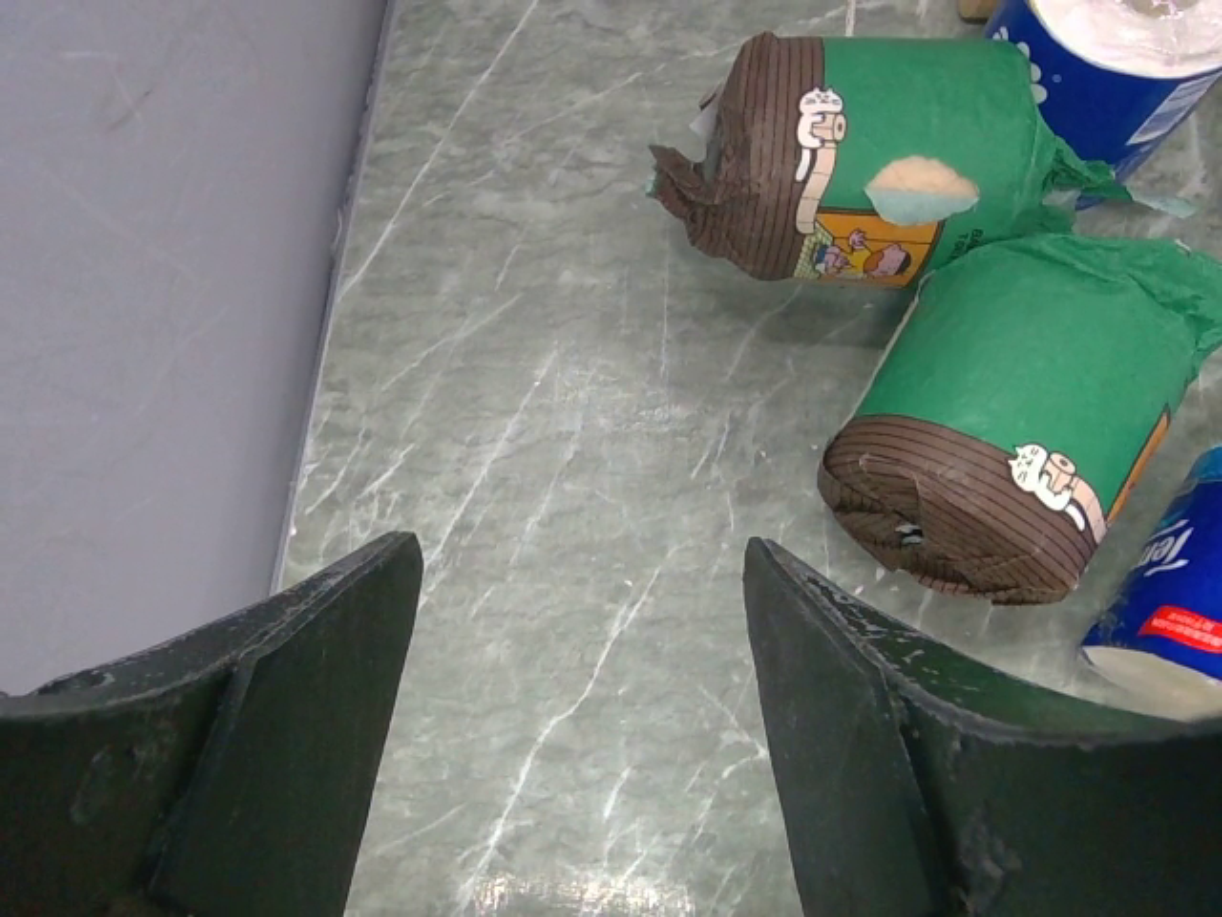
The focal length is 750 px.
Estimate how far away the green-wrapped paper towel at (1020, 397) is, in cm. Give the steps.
Actual span ≈ 16.1 cm
Endpoints: (914, 575), (1116, 240)
Apparent span = √((1116 − 914)² + (575 − 240)²) = 391 px
Depth = focal length × actual span / apparent span = 750 × 16.1 / 391 = 30.9 cm
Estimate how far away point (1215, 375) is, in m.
0.38
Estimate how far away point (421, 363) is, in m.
0.42
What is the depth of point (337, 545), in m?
0.40
